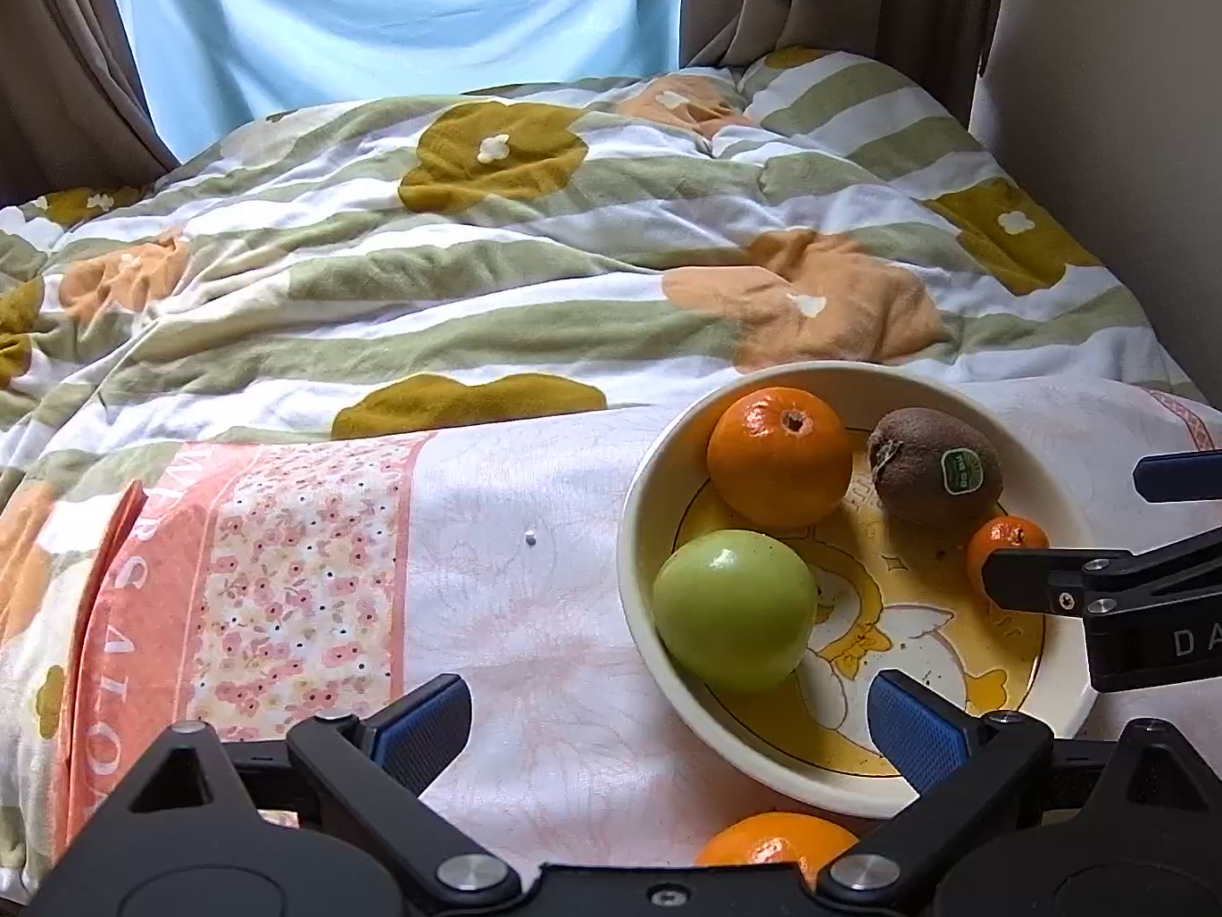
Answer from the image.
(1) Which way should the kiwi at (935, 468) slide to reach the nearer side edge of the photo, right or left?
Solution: right
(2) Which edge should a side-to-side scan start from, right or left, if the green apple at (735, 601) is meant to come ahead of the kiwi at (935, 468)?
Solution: left
